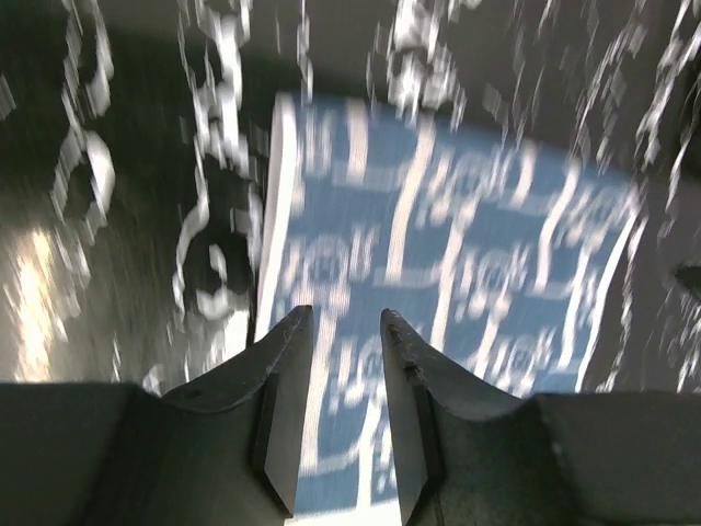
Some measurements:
- the patterned blue towel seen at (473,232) left/right of gripper: right
- range to the patterned blue towel: 27 cm
